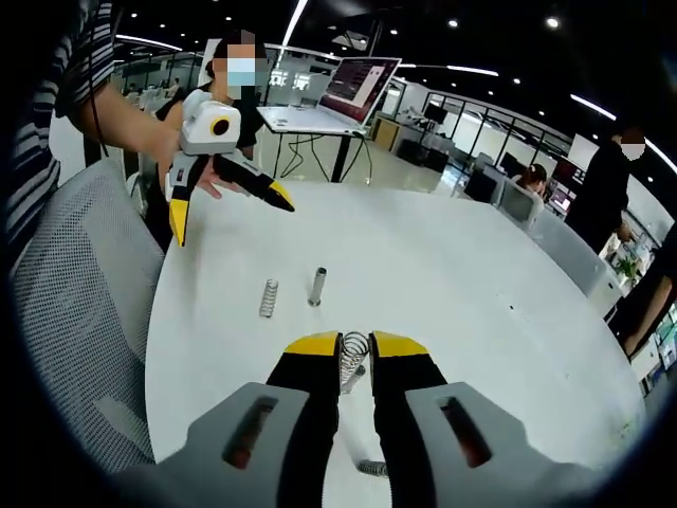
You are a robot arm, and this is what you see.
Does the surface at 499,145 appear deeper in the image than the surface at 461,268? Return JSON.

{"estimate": true}

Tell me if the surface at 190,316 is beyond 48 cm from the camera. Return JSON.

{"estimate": false}

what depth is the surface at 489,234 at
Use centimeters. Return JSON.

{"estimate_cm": 72.7}

